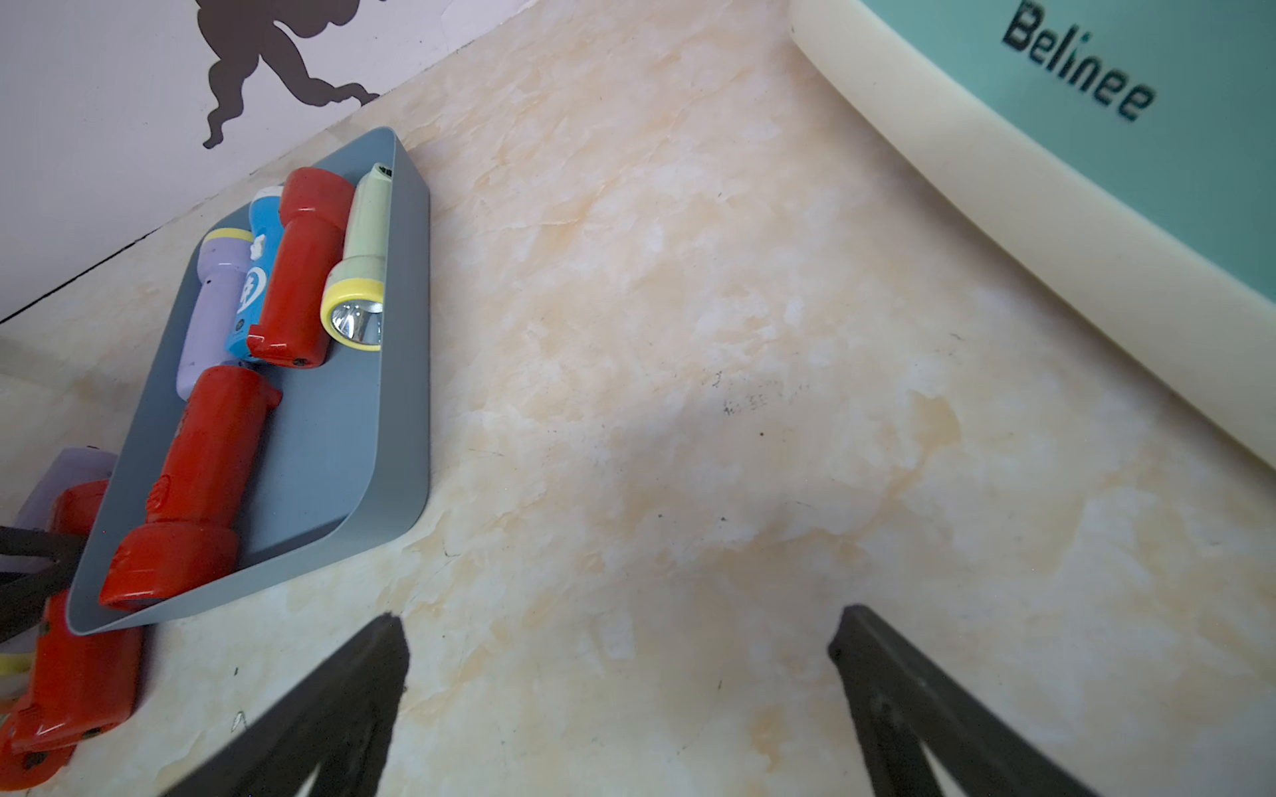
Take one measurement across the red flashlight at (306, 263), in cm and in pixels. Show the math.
Real span: about 12.6 cm
Edge pixels: (282, 365), (328, 171)
Apparent span = sqrt((328 - 282)^2 + (365 - 171)^2) = 199 px
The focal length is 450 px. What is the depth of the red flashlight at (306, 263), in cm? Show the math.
Depth = focal length * real span / apparent span = 450 * 12.6 / 199 = 28.5 cm
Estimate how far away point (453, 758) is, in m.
0.173
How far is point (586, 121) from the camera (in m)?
0.305
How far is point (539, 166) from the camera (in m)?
0.303
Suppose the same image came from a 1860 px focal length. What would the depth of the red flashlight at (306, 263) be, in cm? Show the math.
Depth = focal length * real span / apparent span = 1860 * 12.6 / 199 = 117.8 cm
